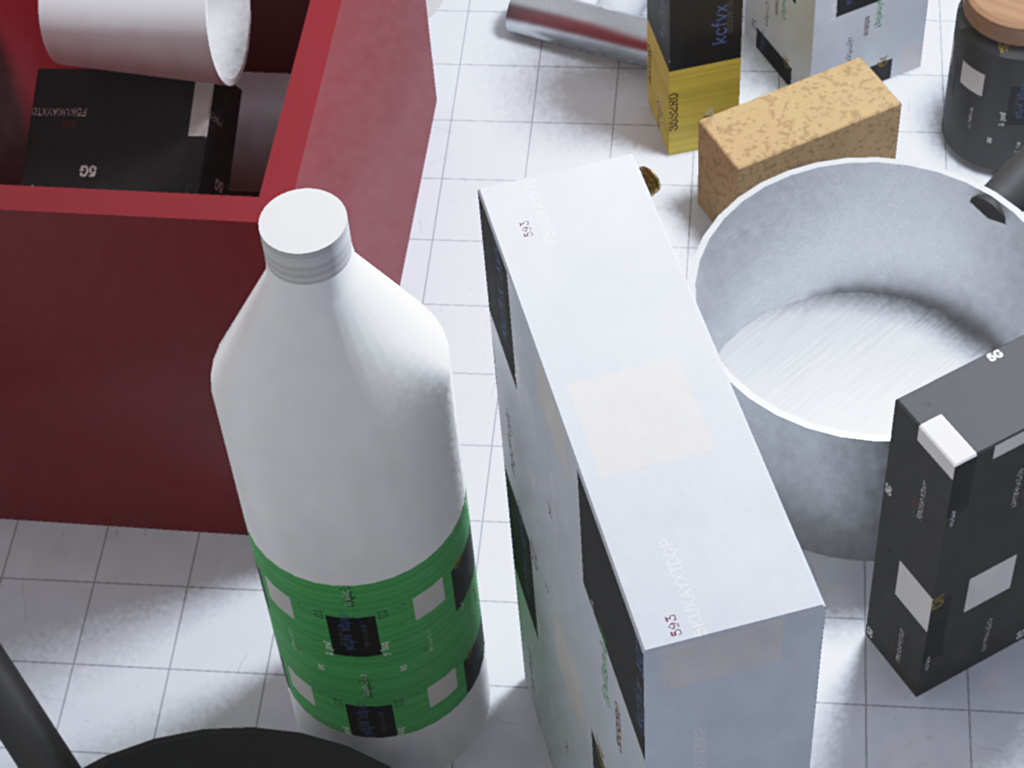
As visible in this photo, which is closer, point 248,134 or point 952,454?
point 952,454

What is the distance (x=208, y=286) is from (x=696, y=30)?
338 mm

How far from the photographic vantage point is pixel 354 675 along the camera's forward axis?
0.889 m

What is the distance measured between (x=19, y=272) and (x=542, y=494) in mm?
273

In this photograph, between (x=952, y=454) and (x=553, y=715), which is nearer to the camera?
(x=952, y=454)

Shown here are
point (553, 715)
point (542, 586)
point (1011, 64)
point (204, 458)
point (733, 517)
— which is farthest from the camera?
point (1011, 64)

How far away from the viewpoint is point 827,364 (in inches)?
42.78

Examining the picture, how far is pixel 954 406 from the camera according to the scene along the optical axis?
2.806 feet

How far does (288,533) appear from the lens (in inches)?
32.24

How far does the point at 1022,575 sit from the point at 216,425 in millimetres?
357

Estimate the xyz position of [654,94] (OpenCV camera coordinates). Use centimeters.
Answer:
(7.7, -15.7, 119.2)

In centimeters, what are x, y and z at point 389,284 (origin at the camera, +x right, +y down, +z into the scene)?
(-4.4, -3.6, 78.6)

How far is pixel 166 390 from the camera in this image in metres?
0.964

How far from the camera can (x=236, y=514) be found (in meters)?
1.033

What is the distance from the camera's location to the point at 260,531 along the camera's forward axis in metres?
0.834

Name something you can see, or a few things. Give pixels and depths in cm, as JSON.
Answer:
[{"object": "bottle", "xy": [354, 493], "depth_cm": 79.3}]

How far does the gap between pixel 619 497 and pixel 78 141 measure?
0.476m

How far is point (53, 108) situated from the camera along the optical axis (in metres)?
1.051
